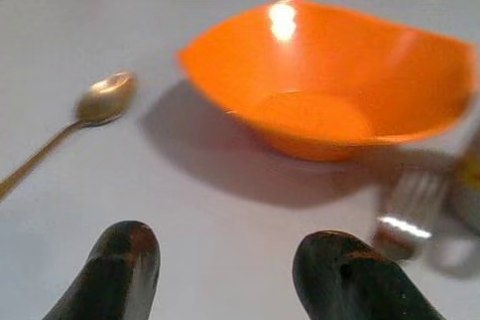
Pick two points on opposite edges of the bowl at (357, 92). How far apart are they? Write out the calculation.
Physical size ~ 17.0 cm
Opposite edges: (186, 46), (458, 120)
Apparent size = sqrt((458 - 186)**2 + (120 - 46)**2) = 282 px
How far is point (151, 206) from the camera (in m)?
0.241
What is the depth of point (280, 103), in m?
0.308
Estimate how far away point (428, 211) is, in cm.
23.1
